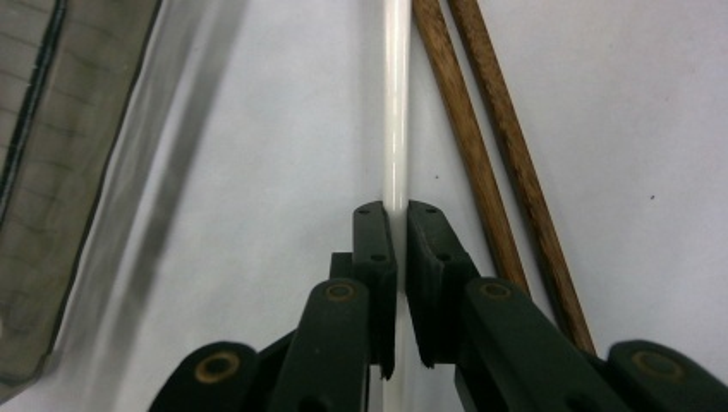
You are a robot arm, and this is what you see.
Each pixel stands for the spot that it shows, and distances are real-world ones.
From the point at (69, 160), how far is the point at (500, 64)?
about 4.7 inches
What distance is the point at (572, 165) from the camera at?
about 4.4 inches
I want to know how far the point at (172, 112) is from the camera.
about 4.4 inches
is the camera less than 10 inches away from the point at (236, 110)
yes
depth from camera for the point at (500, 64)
about 4.3 inches
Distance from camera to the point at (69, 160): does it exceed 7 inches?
no
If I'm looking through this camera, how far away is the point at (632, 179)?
about 4.4 inches
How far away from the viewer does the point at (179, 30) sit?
about 4.3 inches
